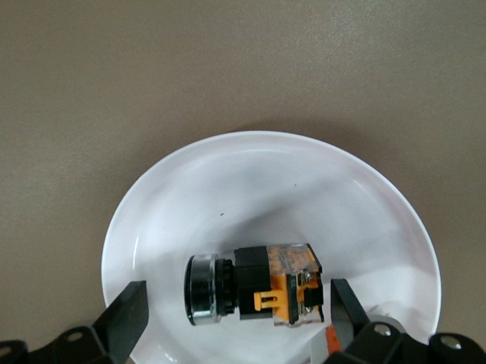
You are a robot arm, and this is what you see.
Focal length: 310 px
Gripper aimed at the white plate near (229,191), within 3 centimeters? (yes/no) No.
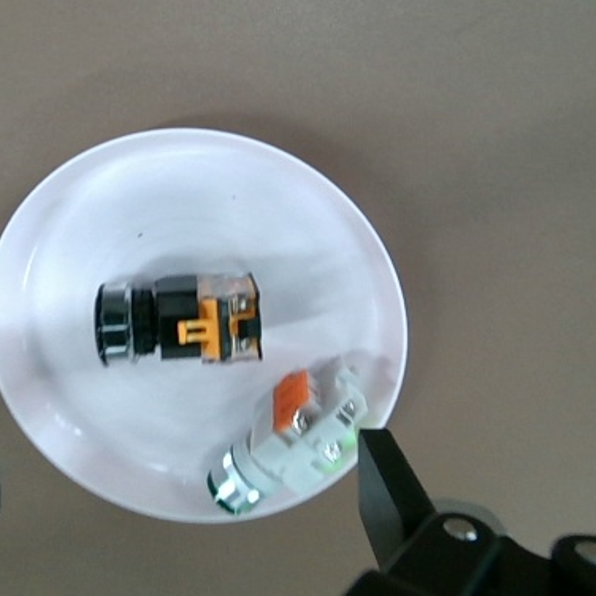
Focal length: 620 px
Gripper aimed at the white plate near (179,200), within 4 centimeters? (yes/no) No.
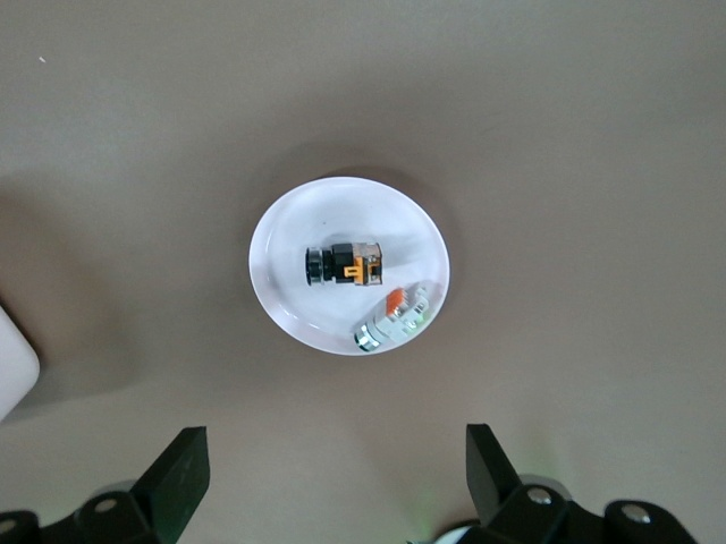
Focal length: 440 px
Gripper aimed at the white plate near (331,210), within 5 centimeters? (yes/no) No.
